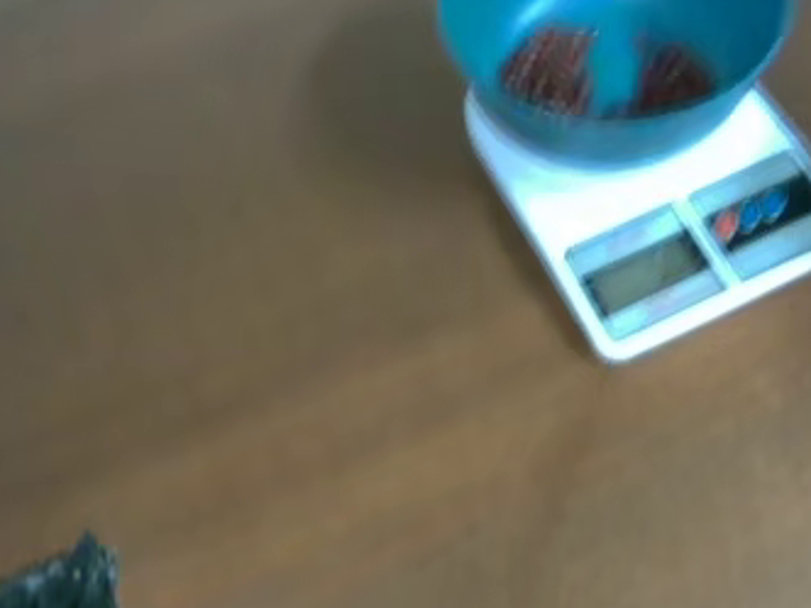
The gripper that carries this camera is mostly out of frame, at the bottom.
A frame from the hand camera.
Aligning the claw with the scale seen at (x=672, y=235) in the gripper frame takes 9.0 centimetres to the right and 6.9 centimetres down.
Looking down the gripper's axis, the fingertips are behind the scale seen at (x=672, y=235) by 31.7 centimetres.
